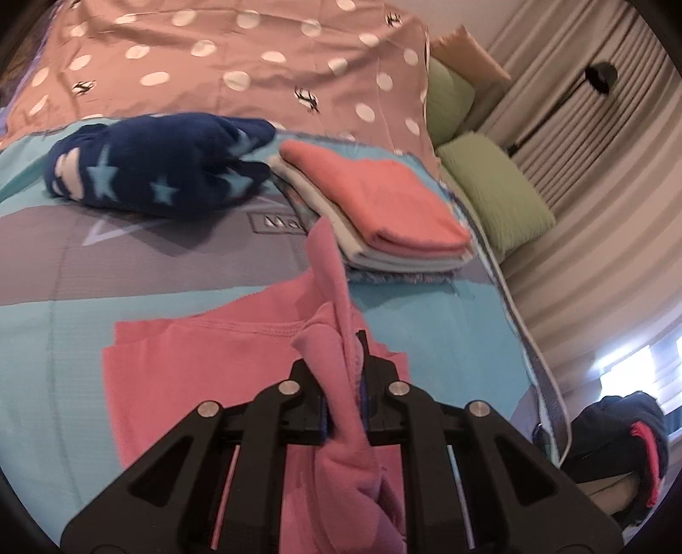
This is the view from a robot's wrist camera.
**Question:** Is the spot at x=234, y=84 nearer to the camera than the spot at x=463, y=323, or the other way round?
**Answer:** the spot at x=463, y=323

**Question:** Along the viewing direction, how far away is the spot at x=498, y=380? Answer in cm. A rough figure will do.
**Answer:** around 33 centimeters

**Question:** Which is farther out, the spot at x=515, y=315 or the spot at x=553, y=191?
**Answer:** the spot at x=553, y=191

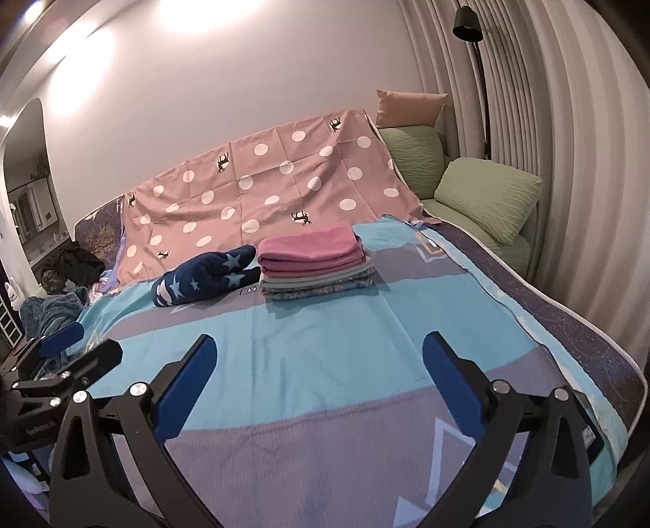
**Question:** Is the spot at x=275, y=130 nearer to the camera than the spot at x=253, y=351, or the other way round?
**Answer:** the spot at x=253, y=351

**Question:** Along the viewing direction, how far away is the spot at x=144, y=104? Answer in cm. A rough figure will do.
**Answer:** around 98 centimeters

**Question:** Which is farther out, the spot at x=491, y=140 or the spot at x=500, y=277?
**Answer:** the spot at x=491, y=140

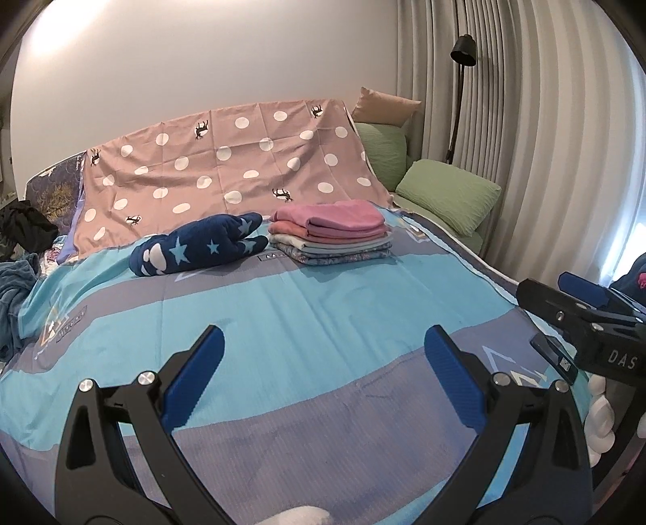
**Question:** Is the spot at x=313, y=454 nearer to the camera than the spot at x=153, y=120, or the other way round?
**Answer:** the spot at x=313, y=454

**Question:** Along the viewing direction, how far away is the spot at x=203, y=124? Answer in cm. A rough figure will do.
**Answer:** around 98 centimeters

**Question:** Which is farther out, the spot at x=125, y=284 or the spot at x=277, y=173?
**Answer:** the spot at x=277, y=173

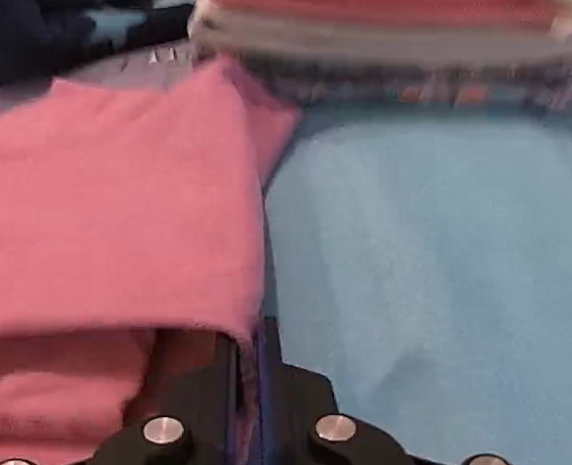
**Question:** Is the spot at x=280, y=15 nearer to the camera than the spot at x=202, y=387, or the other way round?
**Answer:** the spot at x=202, y=387

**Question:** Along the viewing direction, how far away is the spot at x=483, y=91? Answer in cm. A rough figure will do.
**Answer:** around 24 centimeters

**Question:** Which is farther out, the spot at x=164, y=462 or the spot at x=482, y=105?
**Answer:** the spot at x=482, y=105

